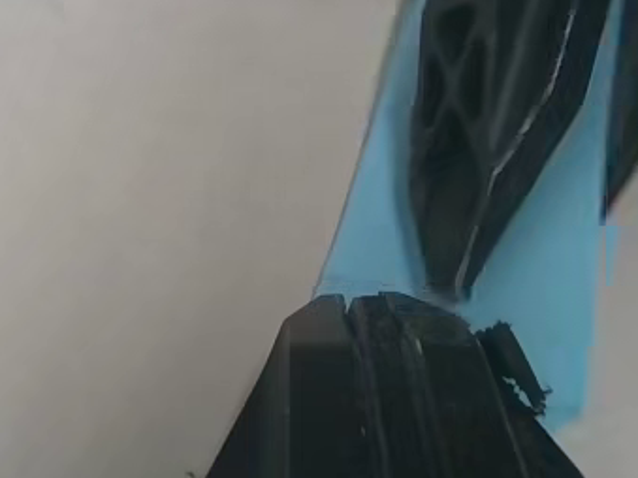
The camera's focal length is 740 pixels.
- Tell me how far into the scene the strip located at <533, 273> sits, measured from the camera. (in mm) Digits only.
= 102
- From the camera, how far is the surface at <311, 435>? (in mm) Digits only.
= 62
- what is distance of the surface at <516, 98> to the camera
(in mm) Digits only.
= 95
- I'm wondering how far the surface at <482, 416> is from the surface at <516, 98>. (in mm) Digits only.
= 46
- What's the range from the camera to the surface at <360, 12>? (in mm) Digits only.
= 140
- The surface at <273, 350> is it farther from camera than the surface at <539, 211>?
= nope
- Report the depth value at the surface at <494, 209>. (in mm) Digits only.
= 92
